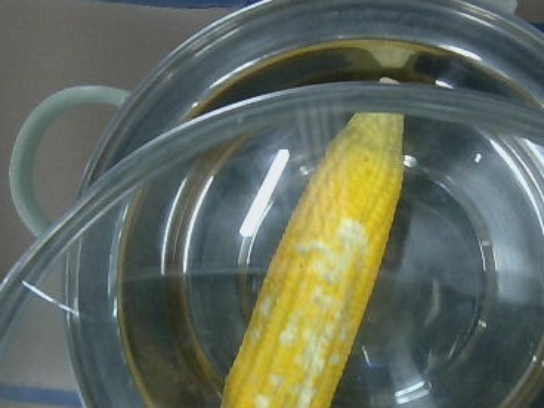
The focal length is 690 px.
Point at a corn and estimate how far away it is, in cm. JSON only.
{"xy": [314, 296], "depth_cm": 30.5}
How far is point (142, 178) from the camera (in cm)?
18.9
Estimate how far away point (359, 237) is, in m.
0.31
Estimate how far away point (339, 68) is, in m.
0.29
